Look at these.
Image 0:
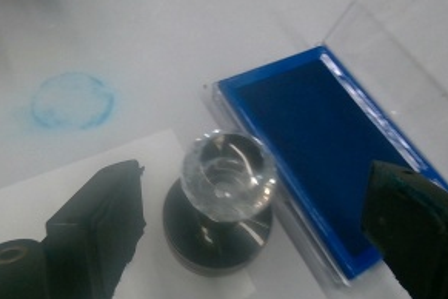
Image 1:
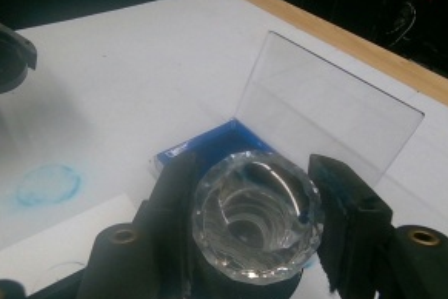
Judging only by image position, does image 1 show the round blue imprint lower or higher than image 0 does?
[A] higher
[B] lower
B
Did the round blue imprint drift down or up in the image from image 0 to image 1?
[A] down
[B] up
A
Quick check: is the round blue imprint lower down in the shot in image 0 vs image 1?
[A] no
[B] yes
A
